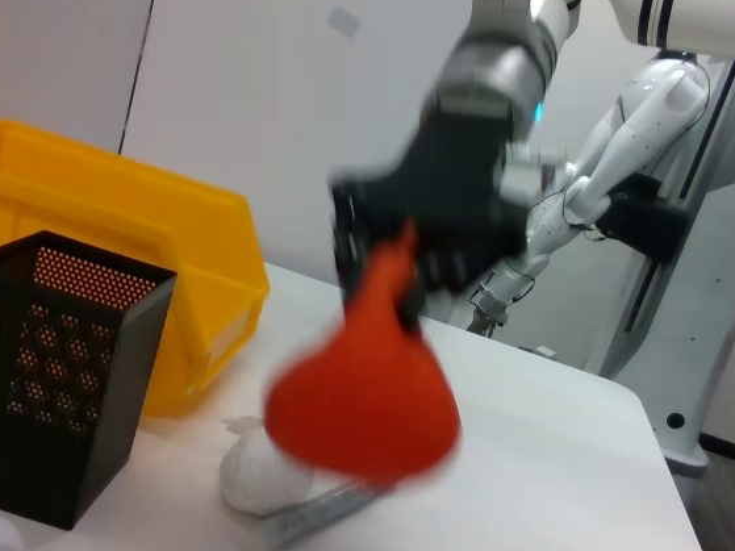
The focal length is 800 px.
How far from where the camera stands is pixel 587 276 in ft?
8.606

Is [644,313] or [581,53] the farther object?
[581,53]

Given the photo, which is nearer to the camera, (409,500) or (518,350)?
(409,500)

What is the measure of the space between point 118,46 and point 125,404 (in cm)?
52.8

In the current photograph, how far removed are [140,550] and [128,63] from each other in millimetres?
602

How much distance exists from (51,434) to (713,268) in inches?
74.41

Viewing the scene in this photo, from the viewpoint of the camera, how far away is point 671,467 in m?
2.026

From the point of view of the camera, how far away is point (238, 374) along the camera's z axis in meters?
0.579

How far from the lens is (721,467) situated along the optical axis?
258.1cm

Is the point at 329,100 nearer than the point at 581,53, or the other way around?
the point at 329,100

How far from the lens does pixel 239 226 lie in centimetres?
56.5

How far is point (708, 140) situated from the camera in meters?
1.953

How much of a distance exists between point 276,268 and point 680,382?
152.2 centimetres

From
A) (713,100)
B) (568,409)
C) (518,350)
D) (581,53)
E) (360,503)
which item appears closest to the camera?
(360,503)

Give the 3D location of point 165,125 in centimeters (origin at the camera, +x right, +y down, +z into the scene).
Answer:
(-21.8, -16.2, 87.0)

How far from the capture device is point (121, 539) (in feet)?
1.230

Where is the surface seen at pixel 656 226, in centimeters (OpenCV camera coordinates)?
(71.5, -12.1, 198.2)

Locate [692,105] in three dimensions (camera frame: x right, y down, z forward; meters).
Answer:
(0.741, -0.388, 1.833)

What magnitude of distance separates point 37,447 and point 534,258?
1.711 m

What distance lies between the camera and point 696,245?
1967 millimetres

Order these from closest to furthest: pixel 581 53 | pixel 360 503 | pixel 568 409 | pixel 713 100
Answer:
pixel 360 503, pixel 568 409, pixel 713 100, pixel 581 53

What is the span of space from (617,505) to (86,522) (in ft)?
1.163

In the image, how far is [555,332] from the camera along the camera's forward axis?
2676mm
